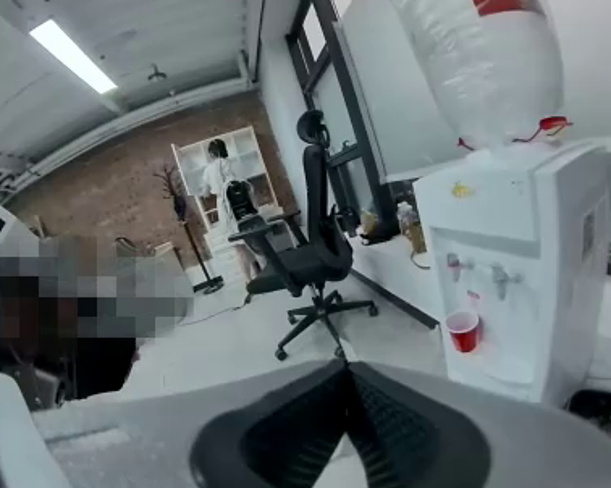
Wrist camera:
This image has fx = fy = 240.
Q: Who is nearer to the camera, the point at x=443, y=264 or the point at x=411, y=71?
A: the point at x=443, y=264
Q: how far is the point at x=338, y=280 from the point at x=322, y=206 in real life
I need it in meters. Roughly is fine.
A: 0.4 meters
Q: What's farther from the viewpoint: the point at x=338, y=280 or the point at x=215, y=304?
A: the point at x=215, y=304
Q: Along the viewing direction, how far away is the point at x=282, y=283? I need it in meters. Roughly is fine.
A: 1.3 meters
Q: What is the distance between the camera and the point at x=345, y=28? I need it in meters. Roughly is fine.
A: 1.4 meters
